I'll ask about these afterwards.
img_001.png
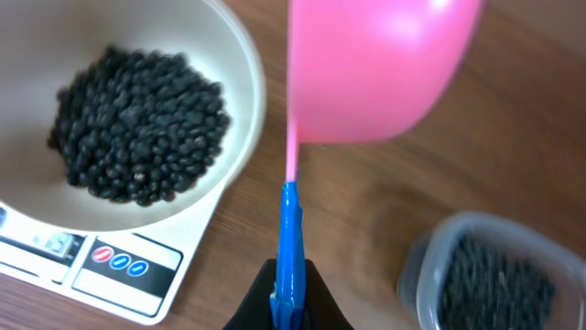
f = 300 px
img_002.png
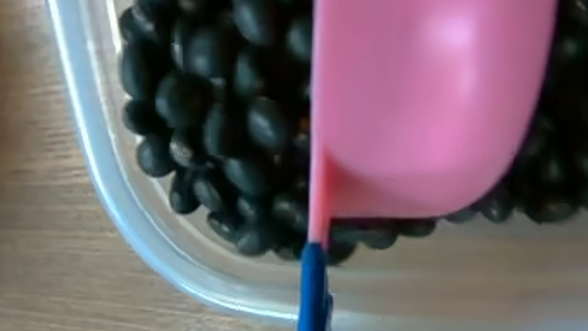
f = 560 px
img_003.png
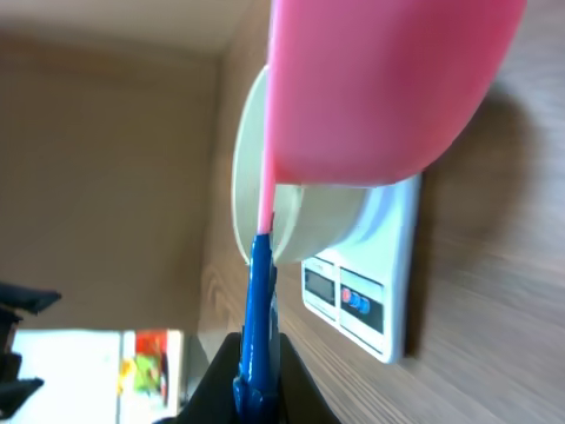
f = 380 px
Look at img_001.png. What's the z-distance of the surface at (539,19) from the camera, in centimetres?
38.4
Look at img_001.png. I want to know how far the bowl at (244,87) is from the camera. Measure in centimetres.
20.8
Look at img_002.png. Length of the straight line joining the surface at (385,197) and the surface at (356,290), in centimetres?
8.8
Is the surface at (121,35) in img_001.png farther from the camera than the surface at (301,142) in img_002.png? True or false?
True
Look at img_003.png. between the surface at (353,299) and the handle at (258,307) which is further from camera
surface at (353,299)
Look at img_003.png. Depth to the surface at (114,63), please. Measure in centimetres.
94.0
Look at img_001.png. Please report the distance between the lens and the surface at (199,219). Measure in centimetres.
24.3
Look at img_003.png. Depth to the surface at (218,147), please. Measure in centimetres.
96.3
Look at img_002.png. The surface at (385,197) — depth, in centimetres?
10.0
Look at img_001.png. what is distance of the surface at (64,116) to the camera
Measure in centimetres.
21.3
